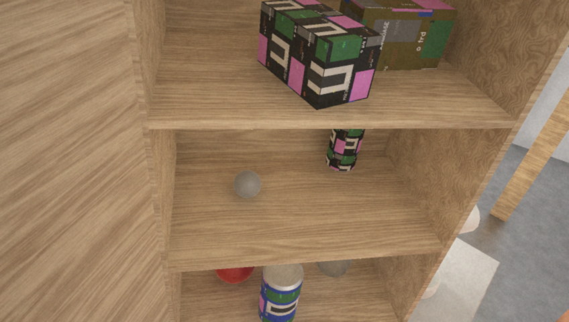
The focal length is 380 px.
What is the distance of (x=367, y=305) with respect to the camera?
71.0cm

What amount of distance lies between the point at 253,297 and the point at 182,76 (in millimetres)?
448

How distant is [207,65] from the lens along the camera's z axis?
1.453 ft

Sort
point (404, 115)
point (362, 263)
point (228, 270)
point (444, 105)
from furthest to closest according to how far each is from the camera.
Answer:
1. point (362, 263)
2. point (228, 270)
3. point (444, 105)
4. point (404, 115)

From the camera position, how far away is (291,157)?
2.240 ft

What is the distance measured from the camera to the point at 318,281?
29.12 inches

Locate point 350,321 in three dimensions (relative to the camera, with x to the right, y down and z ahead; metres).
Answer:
(0.118, 0.288, 0.681)

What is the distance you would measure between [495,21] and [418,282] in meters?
0.405

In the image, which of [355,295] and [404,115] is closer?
[404,115]

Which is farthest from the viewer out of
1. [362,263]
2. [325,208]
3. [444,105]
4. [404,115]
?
[362,263]

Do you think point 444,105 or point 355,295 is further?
point 355,295

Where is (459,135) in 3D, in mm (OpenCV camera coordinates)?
(236, -34, 512)

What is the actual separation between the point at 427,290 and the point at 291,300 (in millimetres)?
289

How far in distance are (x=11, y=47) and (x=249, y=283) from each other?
23.52 inches

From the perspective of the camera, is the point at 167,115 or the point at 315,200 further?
the point at 315,200

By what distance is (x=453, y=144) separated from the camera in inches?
20.71

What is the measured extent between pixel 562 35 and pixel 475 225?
368 mm

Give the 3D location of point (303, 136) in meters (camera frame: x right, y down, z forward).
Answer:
(0.034, -0.044, 0.681)

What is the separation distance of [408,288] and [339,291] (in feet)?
0.447

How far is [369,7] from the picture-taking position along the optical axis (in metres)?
0.430

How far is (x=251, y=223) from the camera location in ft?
1.798

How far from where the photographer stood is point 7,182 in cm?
22.8

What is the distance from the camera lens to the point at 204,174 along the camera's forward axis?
0.620 m
